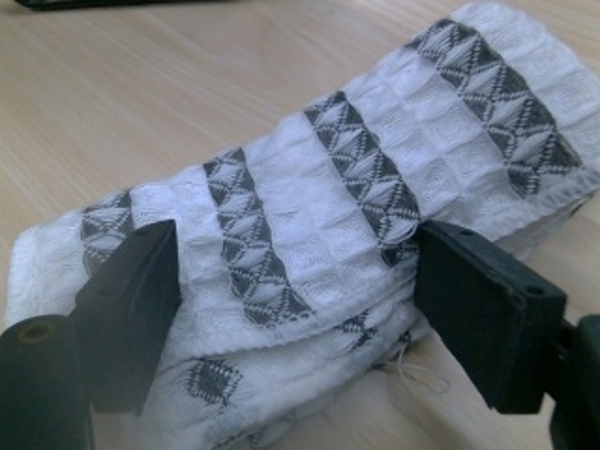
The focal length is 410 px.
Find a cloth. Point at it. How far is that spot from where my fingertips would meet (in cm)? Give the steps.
Where the fingertips would meet: pixel (293, 255), depth ≈ 11.2 cm
Cloth: pixel (353, 197), depth ≈ 9.7 cm
Forward = object depth - fingertip depth = 9.7 - 11.2 = -1.5 cm
Right of the fingertips ≈ 1.3 cm
Down from the fingertips ≈ -1.5 cm
Total distance = √(forward² + right² + down²) = √((-1.5)² + 1.3² + (-1.5)²) = 2.5 cm
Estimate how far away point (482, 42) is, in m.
0.11
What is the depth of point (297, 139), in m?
0.11
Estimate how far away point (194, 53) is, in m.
0.17
